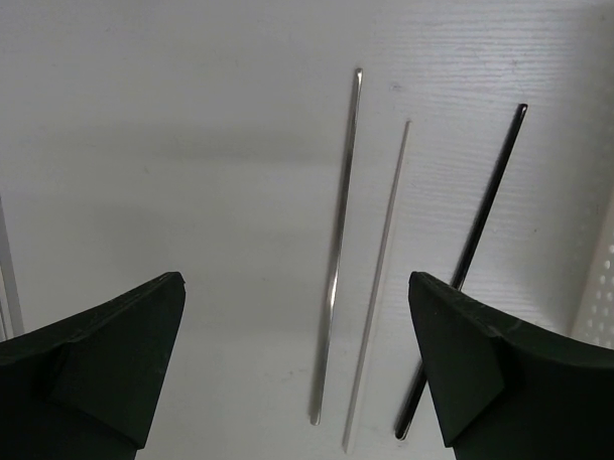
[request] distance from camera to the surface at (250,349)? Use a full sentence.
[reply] The depth of the surface at (250,349) is 0.271 metres.
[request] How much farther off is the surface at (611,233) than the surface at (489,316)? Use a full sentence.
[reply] The additional distance from the camera to the surface at (611,233), beyond the surface at (489,316), is 0.119 metres.
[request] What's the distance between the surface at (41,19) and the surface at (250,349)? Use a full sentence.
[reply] The surface at (250,349) lies at a distance from the surface at (41,19) of about 0.236 metres.
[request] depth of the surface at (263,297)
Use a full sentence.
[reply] The distance between the lens and the surface at (263,297) is 0.258 metres.
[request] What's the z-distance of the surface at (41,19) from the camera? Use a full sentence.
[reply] The surface at (41,19) has a depth from the camera of 0.226 metres.
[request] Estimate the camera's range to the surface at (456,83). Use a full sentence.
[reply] The z-distance from the camera to the surface at (456,83) is 0.211 metres.
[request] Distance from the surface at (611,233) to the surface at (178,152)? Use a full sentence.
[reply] The surface at (178,152) and the surface at (611,233) are 0.251 metres apart.
